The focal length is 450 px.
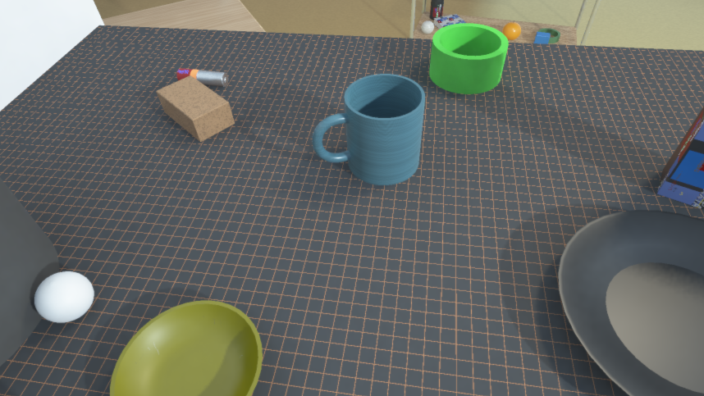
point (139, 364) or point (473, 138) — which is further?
point (473, 138)

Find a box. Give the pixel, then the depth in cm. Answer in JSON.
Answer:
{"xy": [196, 107], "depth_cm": 50.7}

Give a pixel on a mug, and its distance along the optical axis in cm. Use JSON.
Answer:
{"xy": [378, 138], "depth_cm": 41.3}

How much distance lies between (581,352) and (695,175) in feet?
0.683

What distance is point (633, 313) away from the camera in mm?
346

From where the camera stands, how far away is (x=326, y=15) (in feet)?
7.386

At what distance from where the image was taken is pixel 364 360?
0.333 meters

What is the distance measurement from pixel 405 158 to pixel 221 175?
196 millimetres

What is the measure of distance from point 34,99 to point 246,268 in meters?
0.424

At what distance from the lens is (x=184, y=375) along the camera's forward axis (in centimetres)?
32.6

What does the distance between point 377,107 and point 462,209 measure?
0.140m

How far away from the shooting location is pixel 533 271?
380 mm

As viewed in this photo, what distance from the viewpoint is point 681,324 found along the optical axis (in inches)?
13.34

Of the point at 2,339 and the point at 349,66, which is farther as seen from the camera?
the point at 349,66

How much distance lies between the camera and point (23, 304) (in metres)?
0.347

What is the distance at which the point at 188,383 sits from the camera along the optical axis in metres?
0.322

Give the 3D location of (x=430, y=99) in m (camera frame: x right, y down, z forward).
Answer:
(0.098, -0.123, 0.556)

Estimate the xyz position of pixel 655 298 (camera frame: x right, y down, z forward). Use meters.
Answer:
(0.241, 0.080, 0.354)

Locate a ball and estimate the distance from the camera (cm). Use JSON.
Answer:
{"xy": [64, 297], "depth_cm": 34.0}
